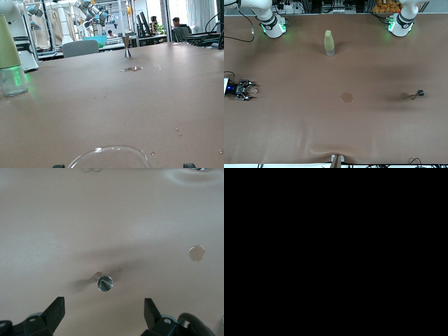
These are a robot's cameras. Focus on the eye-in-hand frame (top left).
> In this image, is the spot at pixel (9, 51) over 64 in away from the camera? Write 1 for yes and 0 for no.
0
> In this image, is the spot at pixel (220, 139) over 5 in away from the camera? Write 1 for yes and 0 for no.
1
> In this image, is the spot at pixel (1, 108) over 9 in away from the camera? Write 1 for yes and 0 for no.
1
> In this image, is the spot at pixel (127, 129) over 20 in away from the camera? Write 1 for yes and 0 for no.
0
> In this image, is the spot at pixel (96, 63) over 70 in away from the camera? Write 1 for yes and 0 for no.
0
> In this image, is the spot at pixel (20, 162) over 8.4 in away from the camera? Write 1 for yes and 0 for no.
1
